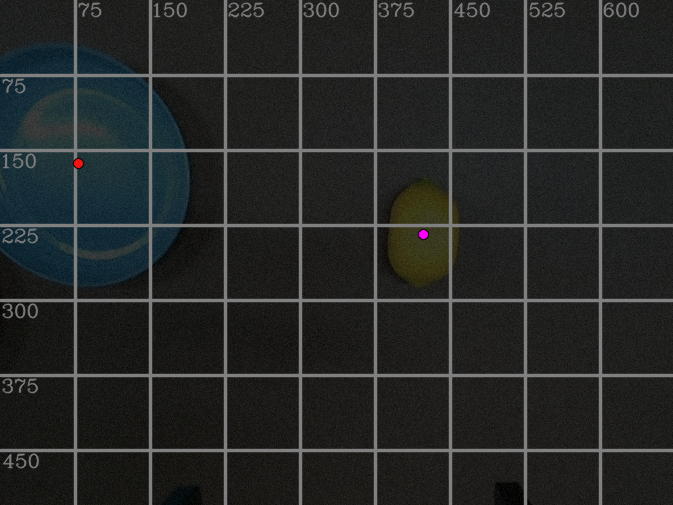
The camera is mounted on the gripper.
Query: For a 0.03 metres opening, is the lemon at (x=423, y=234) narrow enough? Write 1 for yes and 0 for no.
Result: 0
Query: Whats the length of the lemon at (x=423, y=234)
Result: around 0.091 metres
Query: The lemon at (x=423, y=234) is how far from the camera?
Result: around 0.391 metres
